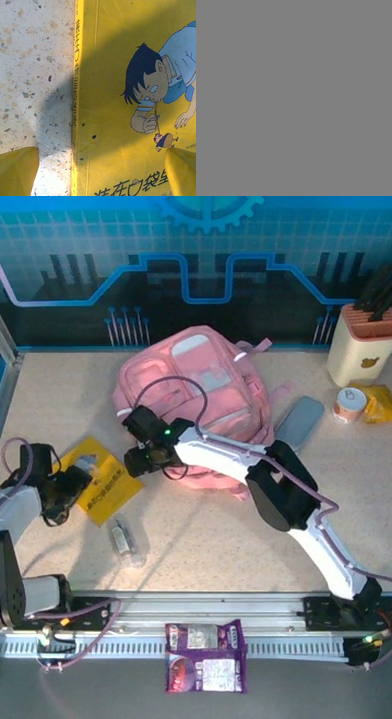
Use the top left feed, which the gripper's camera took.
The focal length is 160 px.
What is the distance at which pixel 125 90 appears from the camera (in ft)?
0.32

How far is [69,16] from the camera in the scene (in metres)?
0.08

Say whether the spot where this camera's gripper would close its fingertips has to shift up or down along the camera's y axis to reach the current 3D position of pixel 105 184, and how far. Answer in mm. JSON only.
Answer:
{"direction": "down", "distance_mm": 25}

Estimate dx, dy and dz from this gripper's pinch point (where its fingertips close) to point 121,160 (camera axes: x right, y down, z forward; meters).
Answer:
(0.014, 0.009, 0.016)

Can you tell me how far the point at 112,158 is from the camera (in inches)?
4.15

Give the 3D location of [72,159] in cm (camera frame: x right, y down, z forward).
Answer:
(-1.6, 4.0, 10.2)

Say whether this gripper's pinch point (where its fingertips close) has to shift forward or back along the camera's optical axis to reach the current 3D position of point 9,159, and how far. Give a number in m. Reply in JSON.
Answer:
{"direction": "back", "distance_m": 0.019}

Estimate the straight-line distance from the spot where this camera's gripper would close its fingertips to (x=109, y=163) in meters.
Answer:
0.02

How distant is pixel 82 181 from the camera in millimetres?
100

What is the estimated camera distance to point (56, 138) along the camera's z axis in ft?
0.33

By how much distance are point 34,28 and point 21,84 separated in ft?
0.10

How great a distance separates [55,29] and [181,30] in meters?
0.08

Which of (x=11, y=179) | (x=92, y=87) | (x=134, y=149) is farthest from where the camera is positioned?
(x=134, y=149)

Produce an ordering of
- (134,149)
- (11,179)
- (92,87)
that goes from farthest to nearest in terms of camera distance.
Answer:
(134,149)
(92,87)
(11,179)

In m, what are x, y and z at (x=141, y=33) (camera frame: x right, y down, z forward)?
(0.025, -0.037, 0.091)

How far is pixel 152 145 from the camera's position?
11.6cm

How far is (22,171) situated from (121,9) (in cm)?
9.6

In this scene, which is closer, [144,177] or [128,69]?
[128,69]

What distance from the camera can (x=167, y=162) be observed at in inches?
3.50

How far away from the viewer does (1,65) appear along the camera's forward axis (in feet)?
0.26

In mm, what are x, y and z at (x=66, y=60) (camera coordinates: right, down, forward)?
(-18, -21, 90)

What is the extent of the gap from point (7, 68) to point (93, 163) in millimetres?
74

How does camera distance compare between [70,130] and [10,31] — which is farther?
[70,130]

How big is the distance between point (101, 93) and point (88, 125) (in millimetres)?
20

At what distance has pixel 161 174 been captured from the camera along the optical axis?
129 mm

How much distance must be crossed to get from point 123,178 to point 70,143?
4.7 cm

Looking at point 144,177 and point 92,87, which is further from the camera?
point 144,177
